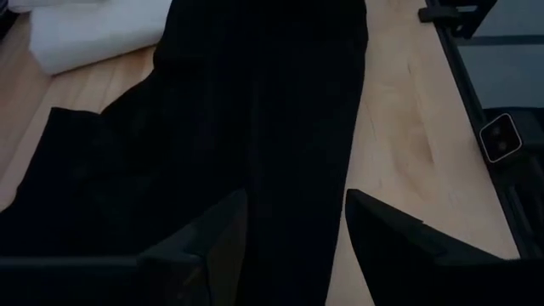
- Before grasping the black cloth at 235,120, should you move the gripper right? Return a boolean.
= false
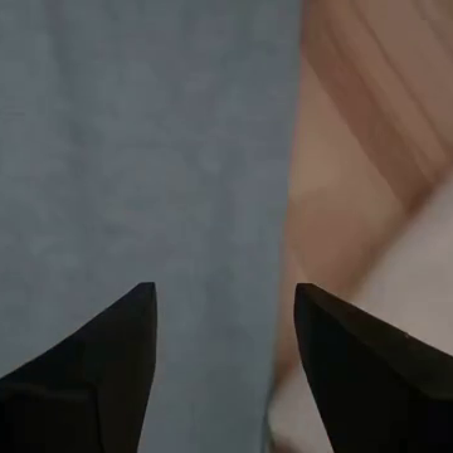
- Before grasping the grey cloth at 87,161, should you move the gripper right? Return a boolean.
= false
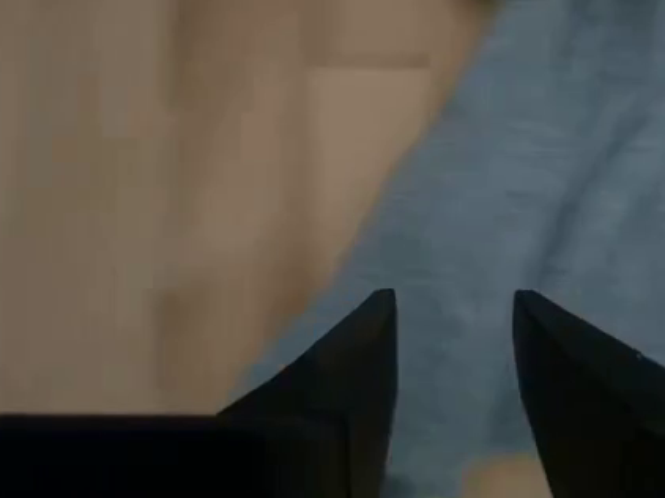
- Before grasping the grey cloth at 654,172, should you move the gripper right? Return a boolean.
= true
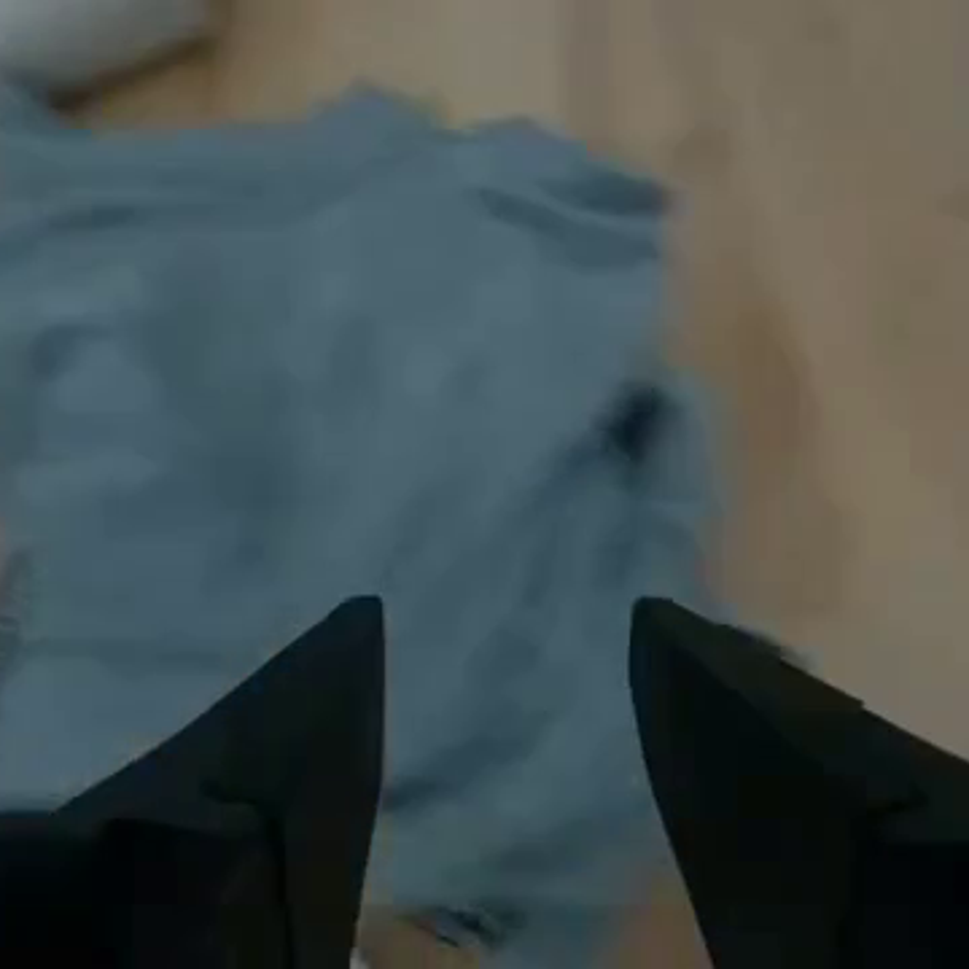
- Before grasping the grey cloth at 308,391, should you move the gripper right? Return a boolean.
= false
